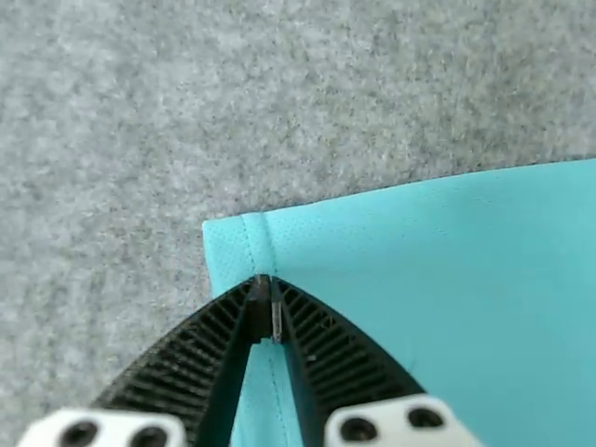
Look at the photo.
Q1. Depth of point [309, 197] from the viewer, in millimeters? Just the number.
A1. 143

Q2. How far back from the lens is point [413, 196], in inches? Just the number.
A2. 5.5

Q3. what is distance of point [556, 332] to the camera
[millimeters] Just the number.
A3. 140

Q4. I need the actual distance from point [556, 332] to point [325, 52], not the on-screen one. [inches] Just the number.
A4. 4.8

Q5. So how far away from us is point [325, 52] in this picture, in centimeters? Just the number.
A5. 14.6

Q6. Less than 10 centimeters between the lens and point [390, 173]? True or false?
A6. False.

